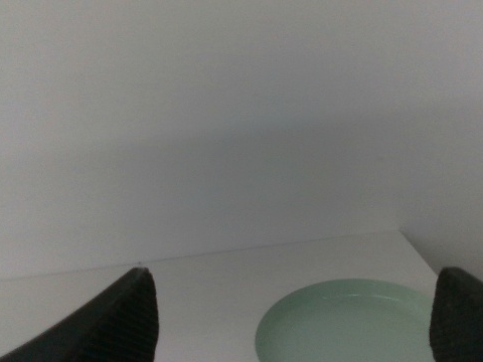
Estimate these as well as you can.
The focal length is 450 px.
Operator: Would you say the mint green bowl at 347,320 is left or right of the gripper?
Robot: right
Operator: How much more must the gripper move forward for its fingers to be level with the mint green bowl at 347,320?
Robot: approx. 30.1 cm
